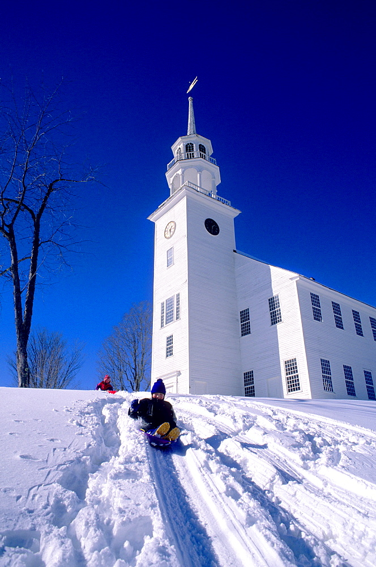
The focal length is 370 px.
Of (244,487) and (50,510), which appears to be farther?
(244,487)

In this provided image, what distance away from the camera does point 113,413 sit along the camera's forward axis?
23.8 feet

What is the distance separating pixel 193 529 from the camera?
3.57 meters

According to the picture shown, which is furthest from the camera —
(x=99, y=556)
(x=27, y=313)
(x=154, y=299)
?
(x=154, y=299)

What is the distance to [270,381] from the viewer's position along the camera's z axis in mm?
20094

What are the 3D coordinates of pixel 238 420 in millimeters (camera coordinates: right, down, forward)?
(997, 2733, 7324)

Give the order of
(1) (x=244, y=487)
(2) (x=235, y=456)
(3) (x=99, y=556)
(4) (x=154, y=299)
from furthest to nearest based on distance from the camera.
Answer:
1. (4) (x=154, y=299)
2. (2) (x=235, y=456)
3. (1) (x=244, y=487)
4. (3) (x=99, y=556)

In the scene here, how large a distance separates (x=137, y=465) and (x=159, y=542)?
1677 millimetres

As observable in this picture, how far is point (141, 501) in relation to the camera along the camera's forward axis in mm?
3875

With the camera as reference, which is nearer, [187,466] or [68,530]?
[68,530]

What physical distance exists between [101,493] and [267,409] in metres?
5.67

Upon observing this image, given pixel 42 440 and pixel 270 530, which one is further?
pixel 42 440

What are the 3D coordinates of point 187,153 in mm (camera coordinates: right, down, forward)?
(-68, -10332, 29391)

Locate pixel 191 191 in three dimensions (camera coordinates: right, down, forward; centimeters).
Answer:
(21, -629, 2516)

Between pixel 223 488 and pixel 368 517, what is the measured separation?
60.9 inches

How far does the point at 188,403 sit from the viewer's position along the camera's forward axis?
31.3 feet

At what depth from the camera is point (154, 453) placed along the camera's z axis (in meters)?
5.51

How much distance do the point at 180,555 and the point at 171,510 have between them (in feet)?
2.36

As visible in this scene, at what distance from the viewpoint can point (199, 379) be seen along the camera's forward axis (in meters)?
20.0

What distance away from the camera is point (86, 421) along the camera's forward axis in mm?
6254

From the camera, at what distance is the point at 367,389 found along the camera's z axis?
21938 millimetres

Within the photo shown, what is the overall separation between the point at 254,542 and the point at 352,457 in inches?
110

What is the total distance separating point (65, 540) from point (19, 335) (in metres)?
8.55
